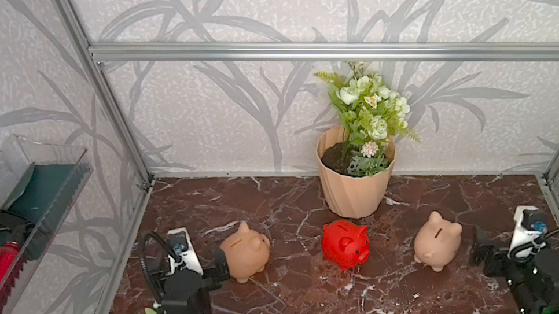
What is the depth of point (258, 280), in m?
1.010
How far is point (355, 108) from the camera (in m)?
0.958
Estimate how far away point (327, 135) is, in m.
1.092
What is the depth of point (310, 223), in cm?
112.0
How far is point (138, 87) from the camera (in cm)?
104.9
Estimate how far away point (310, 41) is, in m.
0.967
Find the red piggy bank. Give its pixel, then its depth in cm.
(344, 244), 95.6 cm
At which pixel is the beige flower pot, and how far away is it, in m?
(356, 177), 0.976 m
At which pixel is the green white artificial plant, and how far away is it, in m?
(368, 113), 0.932 m
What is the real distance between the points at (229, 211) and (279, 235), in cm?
16.2
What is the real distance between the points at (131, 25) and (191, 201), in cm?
45.3
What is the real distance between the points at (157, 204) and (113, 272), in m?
0.208
